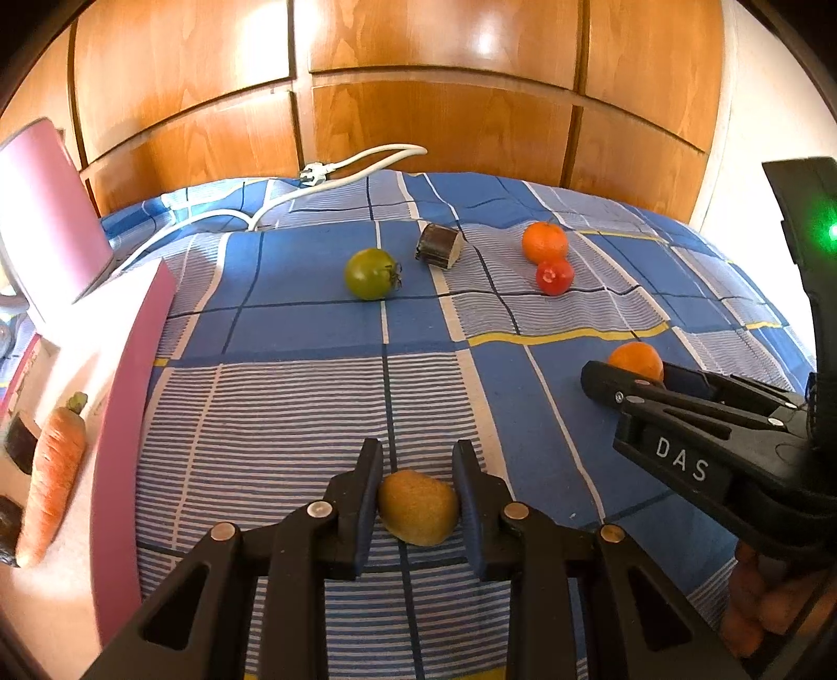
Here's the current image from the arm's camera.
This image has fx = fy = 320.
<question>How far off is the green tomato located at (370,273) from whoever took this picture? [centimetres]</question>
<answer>18.3 centimetres</answer>
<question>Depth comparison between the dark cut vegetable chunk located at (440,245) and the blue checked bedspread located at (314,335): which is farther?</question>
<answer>The dark cut vegetable chunk</answer>
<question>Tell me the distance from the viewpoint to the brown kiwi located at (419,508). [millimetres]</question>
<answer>94 millimetres</answer>
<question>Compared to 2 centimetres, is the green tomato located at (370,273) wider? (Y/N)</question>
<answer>Y</answer>
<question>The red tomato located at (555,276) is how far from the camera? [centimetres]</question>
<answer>19.9 centimetres</answer>
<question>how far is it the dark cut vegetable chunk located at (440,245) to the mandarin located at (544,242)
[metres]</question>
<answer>0.083 metres</answer>
